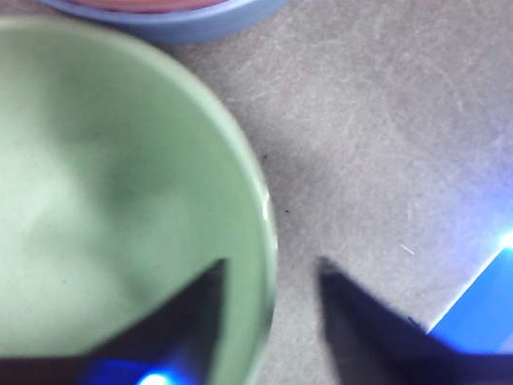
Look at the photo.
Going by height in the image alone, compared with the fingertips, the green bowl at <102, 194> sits higher.
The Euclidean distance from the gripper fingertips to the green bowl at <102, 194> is 10 centimeters.
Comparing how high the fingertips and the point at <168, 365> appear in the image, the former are higher.
